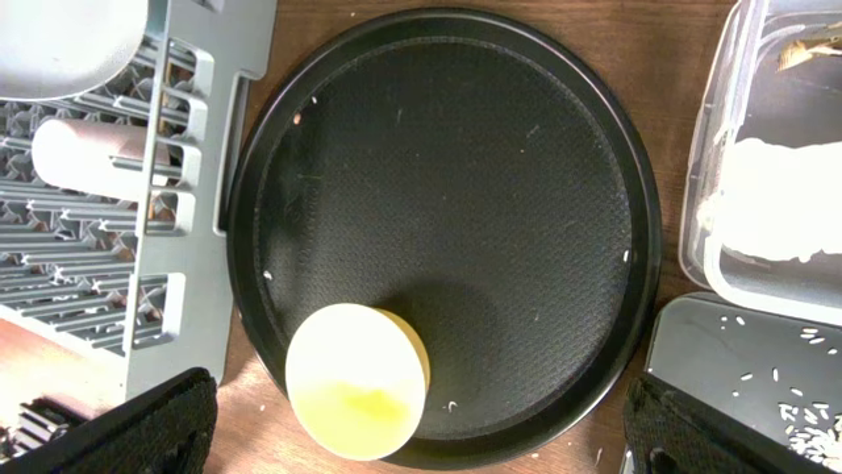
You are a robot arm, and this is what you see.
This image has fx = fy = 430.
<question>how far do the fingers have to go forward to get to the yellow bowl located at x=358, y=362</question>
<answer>Approx. 0.213 m.</answer>
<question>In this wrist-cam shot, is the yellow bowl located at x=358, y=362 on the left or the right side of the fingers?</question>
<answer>Left, as far as I can tell.</answer>
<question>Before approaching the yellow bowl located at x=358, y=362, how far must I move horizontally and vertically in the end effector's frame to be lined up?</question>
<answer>You'd move 0.051 m left and 0.178 m down.</answer>
